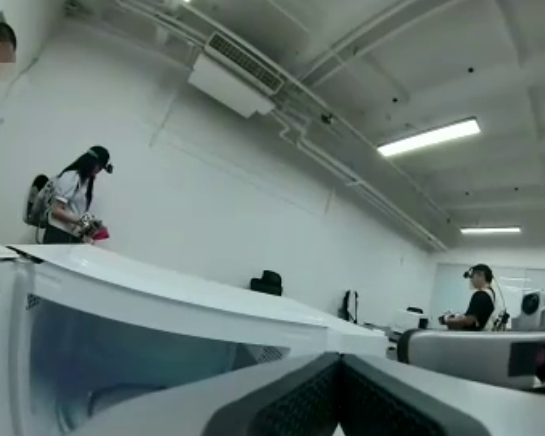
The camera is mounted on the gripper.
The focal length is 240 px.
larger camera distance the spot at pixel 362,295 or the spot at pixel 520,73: the spot at pixel 362,295
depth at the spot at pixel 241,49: 2.30 metres
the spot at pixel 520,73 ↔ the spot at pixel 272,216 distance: 3.69 metres
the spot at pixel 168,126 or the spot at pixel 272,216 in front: the spot at pixel 168,126
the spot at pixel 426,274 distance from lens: 5.63 metres
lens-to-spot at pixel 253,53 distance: 2.35 metres
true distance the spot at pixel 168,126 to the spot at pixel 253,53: 1.27 metres
